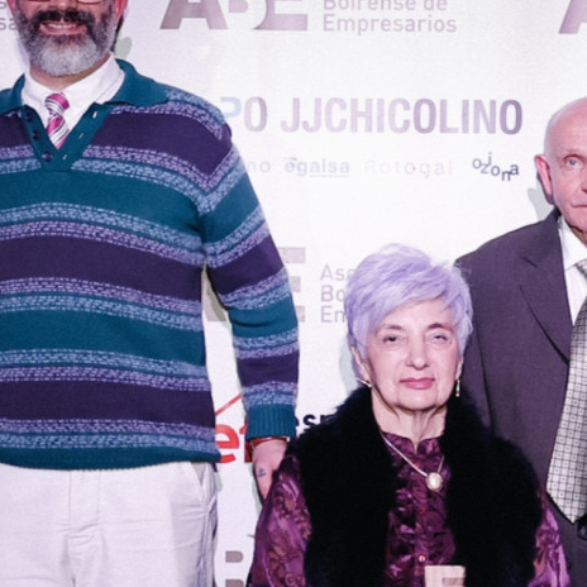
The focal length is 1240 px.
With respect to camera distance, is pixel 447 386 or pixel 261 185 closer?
pixel 447 386

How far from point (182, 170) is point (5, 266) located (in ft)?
1.49

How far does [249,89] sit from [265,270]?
55 centimetres

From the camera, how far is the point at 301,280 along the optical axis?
10.7ft

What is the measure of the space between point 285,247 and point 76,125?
68cm

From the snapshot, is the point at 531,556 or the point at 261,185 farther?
the point at 261,185

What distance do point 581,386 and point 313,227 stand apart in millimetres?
849

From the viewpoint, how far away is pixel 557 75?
3186 millimetres

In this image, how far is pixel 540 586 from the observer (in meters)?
2.46

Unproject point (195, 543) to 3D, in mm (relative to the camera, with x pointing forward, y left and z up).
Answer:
(2832, 223, -569)

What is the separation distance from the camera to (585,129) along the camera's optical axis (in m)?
2.79

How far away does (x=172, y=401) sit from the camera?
2806mm

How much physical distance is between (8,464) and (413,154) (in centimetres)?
129

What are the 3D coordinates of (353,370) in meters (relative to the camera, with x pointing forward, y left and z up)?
(3.18, -0.16, -0.20)

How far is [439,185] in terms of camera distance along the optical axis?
3.23m

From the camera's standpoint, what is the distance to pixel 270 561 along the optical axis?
2.45m

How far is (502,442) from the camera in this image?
258cm

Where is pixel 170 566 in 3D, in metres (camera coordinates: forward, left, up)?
(2.78, 0.28, -0.61)

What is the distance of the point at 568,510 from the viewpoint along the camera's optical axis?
9.15 ft

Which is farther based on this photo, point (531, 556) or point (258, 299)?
point (258, 299)

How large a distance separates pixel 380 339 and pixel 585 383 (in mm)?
561
